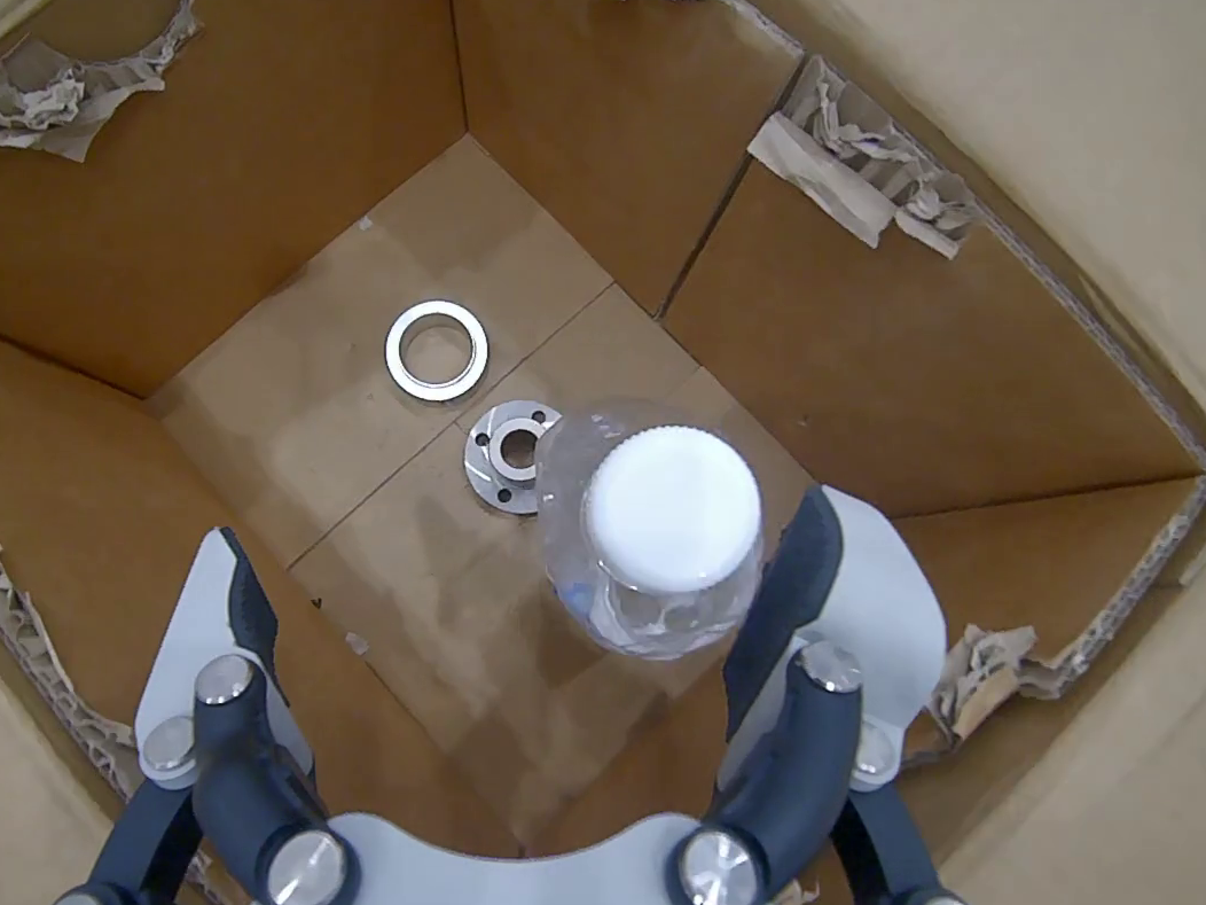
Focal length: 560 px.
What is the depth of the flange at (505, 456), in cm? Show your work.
True size ≈ 5.4 cm
Endpoints: (493, 507), (520, 400)
Size in the image = √((520 - 493)² + (507 - 400)²) = 110 px
Depth = focal length × true size / size in the image = 560 × 5.4 / 110 = 27.5 cm
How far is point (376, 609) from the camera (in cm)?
27.2
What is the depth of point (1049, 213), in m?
0.124
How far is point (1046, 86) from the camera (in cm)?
12.2
